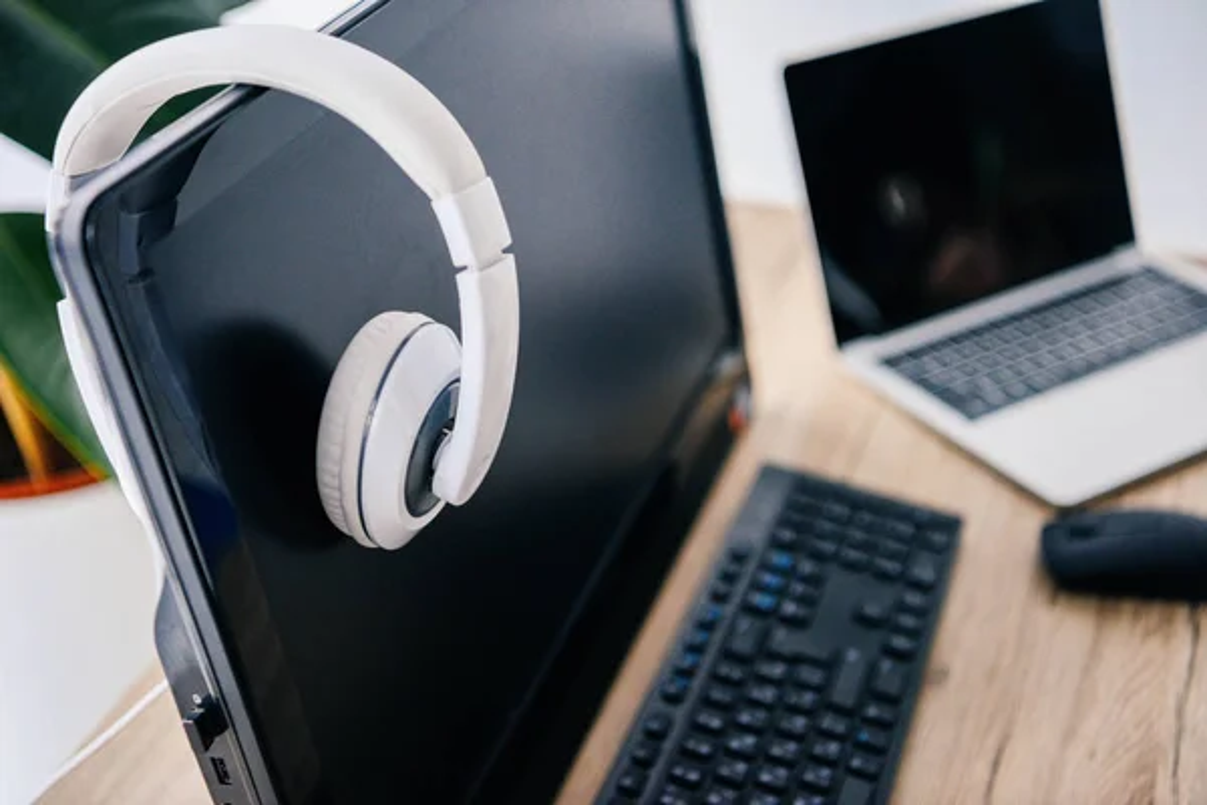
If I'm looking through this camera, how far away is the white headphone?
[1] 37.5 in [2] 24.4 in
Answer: 2
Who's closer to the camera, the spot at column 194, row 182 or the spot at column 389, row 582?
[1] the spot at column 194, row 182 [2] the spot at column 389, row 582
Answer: 1
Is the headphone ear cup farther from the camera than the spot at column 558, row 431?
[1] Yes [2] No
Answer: 2
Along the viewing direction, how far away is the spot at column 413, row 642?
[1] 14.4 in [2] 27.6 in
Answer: 2
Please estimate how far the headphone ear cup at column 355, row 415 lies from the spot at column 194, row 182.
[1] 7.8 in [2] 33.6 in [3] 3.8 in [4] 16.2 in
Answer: 3
